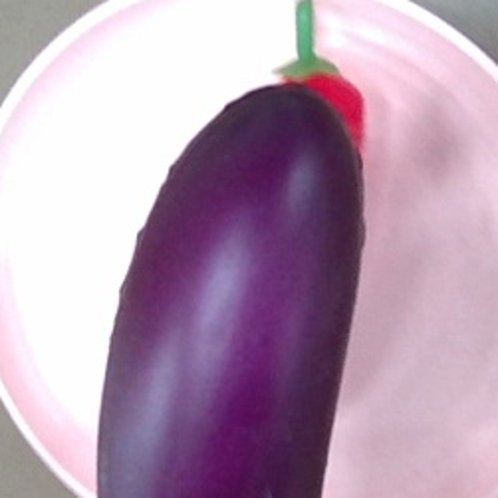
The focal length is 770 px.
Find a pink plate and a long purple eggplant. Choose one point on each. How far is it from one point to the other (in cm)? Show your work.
Pink plate: at (475, 326), depth ≈ 23.8 cm
Long purple eggplant: at (241, 286), depth ≈ 10.2 cm
Offset across the image ≈ 7.0 cm
Depth offset = 23.8 - 10.2 = 13.6 cm
Total distance = √(offset across the image² + depth offset²) = √(7.0² + 13.6²) = 15.3 cm
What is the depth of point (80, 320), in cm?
26.2
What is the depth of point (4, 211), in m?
0.24
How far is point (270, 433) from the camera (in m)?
0.11
